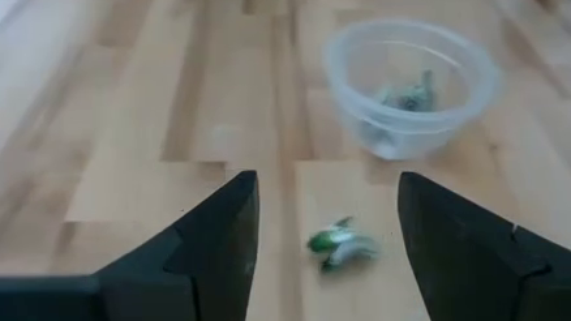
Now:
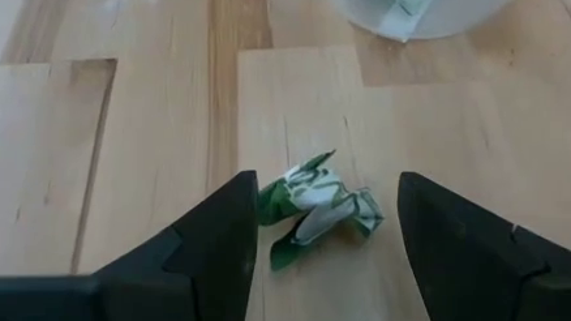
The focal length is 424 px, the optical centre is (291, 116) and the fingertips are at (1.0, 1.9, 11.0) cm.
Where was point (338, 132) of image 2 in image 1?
[353, 208]
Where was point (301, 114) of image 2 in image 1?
[333, 197]
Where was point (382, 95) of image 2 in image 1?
[378, 189]
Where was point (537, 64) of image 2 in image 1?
[467, 176]
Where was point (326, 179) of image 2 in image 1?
[348, 229]
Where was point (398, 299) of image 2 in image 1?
[401, 301]
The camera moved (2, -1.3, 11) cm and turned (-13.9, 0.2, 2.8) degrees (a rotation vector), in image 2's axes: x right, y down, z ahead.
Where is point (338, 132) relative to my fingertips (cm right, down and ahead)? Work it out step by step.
Match in image 1: (353, 208)
Lens distortion: small
Corrected for the turn = (353, 208) rotated by (13.9, -0.2, -2.8) degrees = (352, 101)
Disparity in y = 101 - 132 = -31 px
Pixels from centre = 101 - 116 = -15 px
Depth = (focal length * move down - pixels from centre * move ahead) / disparity = (424 * (-1.3) - (-15) * 11) / (-31) = (-551.2 - (-165)) / (-31) = -386.2 / (-31) = 12.5 cm
Right of the camera = (x - centre x) * depth / focal length = (338 - 291) * 12.5 / 424 = 1.4 cm
Down from the camera = (y - centre y) * depth / focal length = (132 - 116) * 12.5 / 424 = 0.5 cm
Offset = (right, down, depth) - fingertips = (1.4, 0.5, 12.5) - (1.0, 1.9, 11.0) = (0.4, -1.4, 1.5) cm
If I closed now, would that point be between the fingertips? no
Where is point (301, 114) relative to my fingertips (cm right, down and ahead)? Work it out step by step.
Match in image 1: (333, 197)
Lens distortion: small
Corrected for the turn = (333, 197) rotated by (13.9, -0.2, -2.8) degrees = (332, 91)
Disparity in x = 332 - 301 = 31 px
Pixels from centre = 332 - 291 = 41 px
Depth = (focal length * move right - pixels from centre * move ahead) / disparity = (424 * 2 - 41 * 11) / 31 = (848 - 451) / 31 = 397 / 31 = 12.8 cm
Right of the camera = (x - centre x) * depth / focal length = (301 - 291) * 12.8 / 424 = 0.3 cm
Down from the camera = (y - centre y) * depth / focal length = (114 - 116) * 12.8 / 424 = -0.1 cm
Offset = (right, down, depth) - fingertips = (0.3, -0.1, 12.8) - (1.0, 1.9, 11.0) = (-0.7, -2.0, 1.8) cm
If I closed now, would that point be between the fingertips? no
